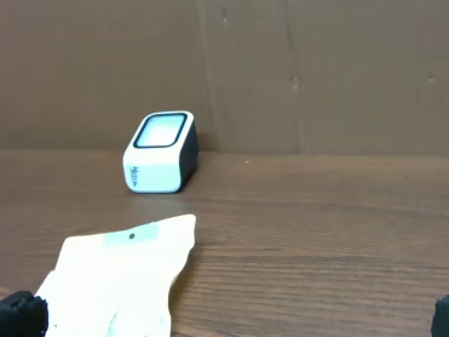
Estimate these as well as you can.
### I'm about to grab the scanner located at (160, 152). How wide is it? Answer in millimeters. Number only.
110

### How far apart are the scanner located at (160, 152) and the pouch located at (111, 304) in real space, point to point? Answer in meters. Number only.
0.266

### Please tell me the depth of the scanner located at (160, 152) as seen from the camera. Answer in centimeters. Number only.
56.4

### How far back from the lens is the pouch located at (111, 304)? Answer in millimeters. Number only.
339

